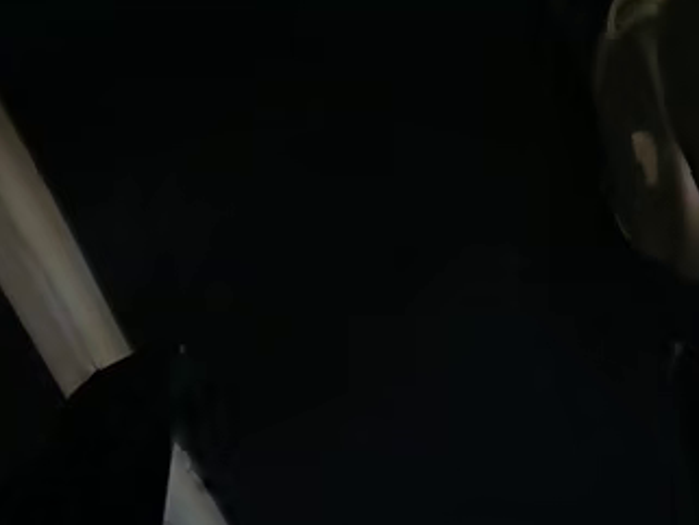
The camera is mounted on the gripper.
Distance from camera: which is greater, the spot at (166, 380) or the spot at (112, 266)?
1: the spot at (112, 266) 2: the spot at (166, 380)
1
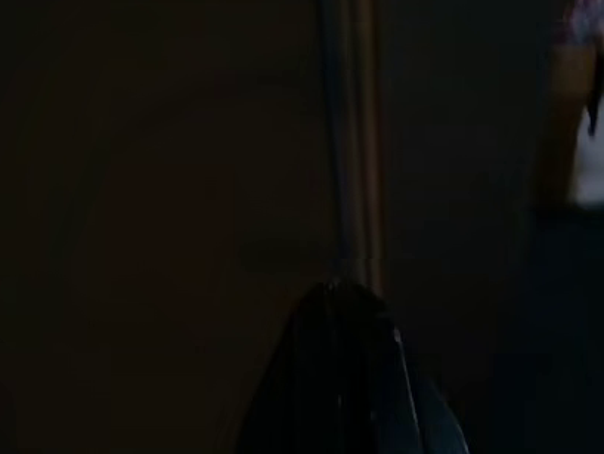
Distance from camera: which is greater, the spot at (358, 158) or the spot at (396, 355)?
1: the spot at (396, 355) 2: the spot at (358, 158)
2
